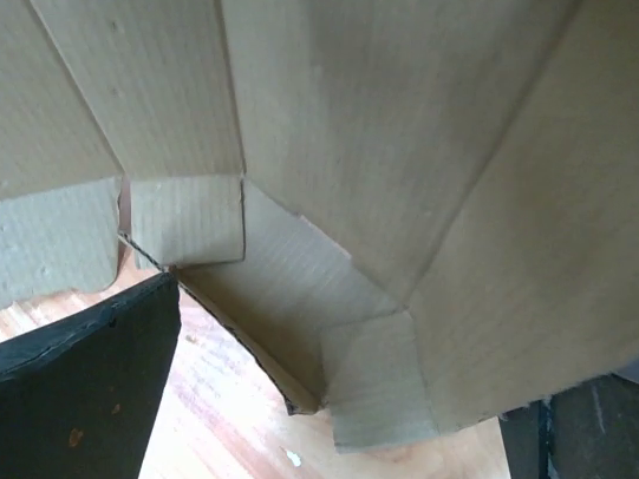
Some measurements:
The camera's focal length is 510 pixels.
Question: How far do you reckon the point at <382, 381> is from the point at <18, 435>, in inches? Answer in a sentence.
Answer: I get 5.2 in.

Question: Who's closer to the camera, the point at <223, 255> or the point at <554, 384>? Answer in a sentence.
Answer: The point at <554, 384> is closer.

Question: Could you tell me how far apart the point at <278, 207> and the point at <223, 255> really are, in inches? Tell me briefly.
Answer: Around 1.2 in.

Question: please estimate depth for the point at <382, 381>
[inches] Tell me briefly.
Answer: Close to 7.5 in.

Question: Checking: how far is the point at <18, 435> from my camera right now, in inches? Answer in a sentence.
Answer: It's about 3.1 in away.

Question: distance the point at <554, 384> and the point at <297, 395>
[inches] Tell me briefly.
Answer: Somewhere around 4.7 in.

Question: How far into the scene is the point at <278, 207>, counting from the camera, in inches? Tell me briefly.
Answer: About 8.5 in from the camera.

